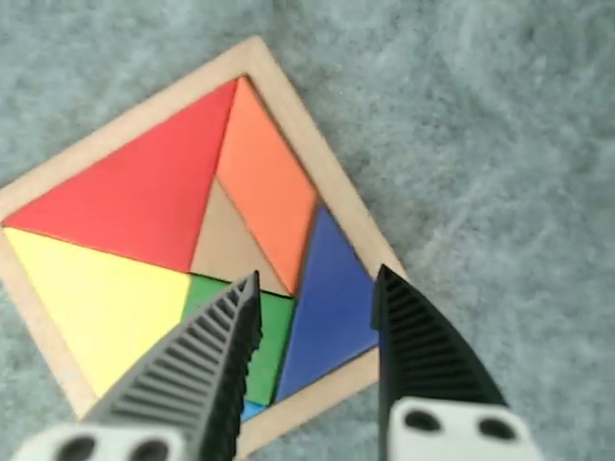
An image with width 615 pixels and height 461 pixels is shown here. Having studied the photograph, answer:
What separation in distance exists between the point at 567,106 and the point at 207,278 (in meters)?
0.131

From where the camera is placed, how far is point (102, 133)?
0.480ft

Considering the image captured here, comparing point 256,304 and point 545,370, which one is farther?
point 545,370

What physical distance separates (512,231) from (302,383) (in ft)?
0.281

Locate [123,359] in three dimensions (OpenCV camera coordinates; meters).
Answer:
(-0.058, 0.045, 0.147)

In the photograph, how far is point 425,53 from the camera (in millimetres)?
144

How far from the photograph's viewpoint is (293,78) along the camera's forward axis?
14.6 centimetres

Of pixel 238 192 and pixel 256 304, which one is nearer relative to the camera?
pixel 256 304

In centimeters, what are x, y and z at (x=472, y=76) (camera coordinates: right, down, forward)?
(5.7, -4.9, 14.4)

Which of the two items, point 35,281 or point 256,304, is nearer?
point 256,304

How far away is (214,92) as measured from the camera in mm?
142

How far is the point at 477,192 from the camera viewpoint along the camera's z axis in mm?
145

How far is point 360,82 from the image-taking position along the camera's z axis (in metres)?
0.145

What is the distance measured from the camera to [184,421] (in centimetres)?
7.6

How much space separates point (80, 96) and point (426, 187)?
0.120 metres

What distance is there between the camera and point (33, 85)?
14.9 cm

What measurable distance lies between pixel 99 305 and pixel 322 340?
0.248 feet

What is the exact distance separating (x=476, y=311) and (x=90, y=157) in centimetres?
13.8

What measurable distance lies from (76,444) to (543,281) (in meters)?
0.139

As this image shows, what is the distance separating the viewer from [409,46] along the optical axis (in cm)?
14.4

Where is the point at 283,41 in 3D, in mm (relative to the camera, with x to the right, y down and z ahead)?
(-4, -61, 145)
